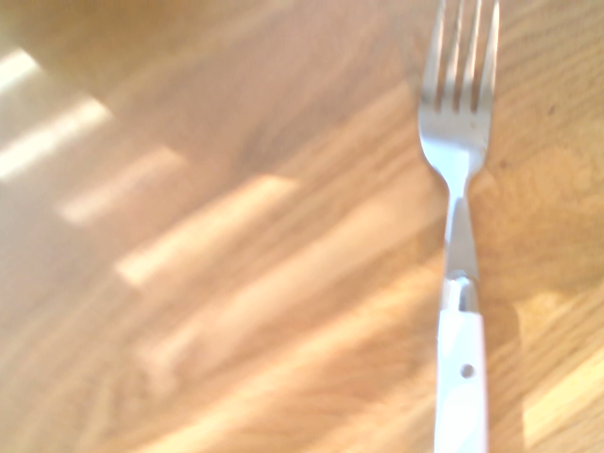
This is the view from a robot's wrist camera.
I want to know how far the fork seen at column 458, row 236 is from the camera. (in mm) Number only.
197

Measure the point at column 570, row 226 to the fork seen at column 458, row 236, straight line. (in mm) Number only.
39

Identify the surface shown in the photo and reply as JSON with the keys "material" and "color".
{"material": "wood", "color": "brown"}

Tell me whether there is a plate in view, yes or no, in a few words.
No, there's no plate.

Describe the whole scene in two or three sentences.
A fork with a silver metal head and a white handle lies on a wooden surface, on the right side of the view. Bright streaks of light fall diagonally across the wood. The image is somewhat blurry, and the rest of the surface looks empty.

